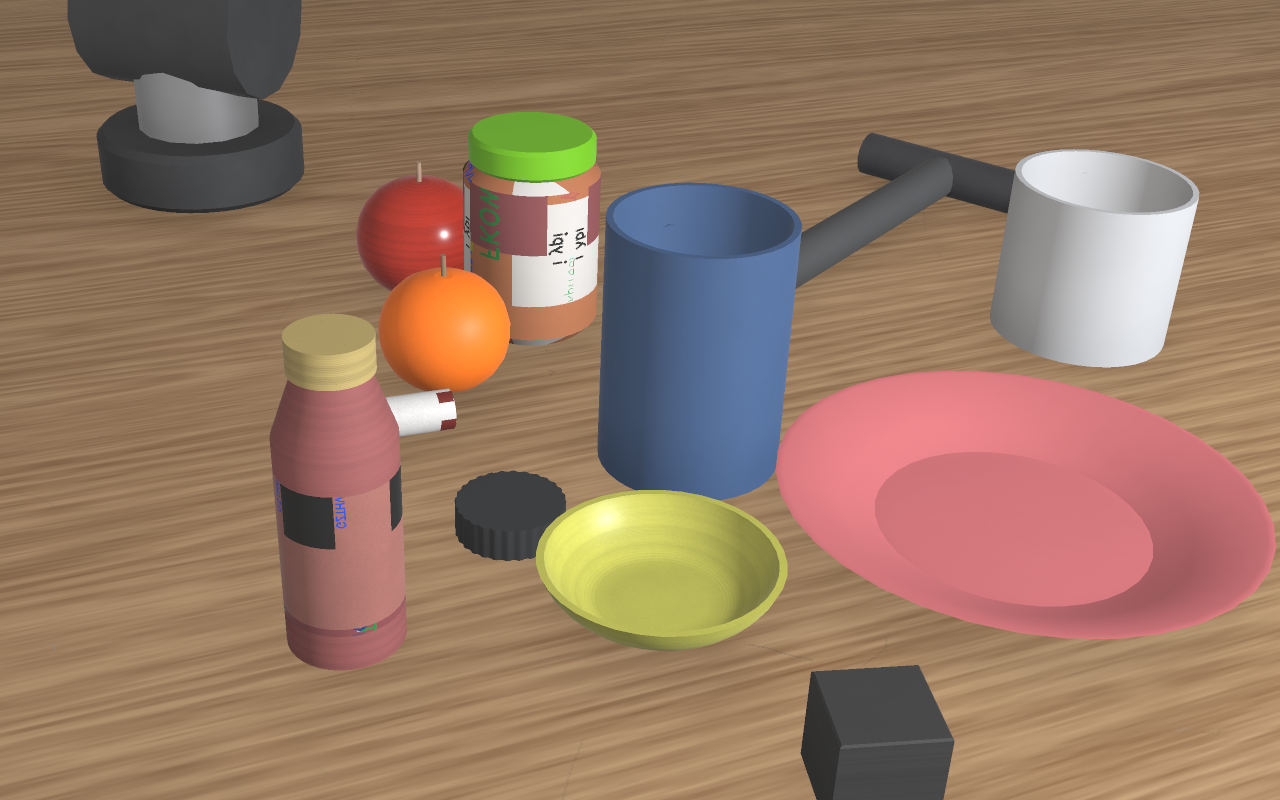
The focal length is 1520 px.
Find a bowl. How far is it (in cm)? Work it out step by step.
Pixel: (661, 568)
Edge pixels: (538, 570), (786, 570)
Span in pixels = 786 - 538 = 248 px
Physical span ≈ 9.2 cm
Depth = focal length × physical span / span in pixels = 1520 × 9.2 / 248 = 56.4 cm
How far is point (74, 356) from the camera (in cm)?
72.9
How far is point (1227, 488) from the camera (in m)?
0.64
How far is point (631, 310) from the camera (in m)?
0.61
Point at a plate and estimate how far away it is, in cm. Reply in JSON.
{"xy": [1025, 504], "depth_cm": 64.5}
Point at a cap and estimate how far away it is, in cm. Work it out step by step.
Pixel: (506, 514)
Edge pixels: (455, 516), (558, 516)
Span in pixels = 558 - 455 = 103 px
Physical span ≈ 4.1 cm
Depth = focal length × physical span / span in pixels = 1520 × 4.1 / 103 = 60.5 cm
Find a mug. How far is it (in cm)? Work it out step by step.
Pixel: (695, 337)
Edge pixels: (602, 329), (788, 349)
Span in pixels = √((788 - 602)² + (349 - 329)²) = 187 px
Physical span ≈ 7.7 cm
Depth = focal length × physical span / span in pixels = 1520 × 7.7 / 187 = 62.6 cm
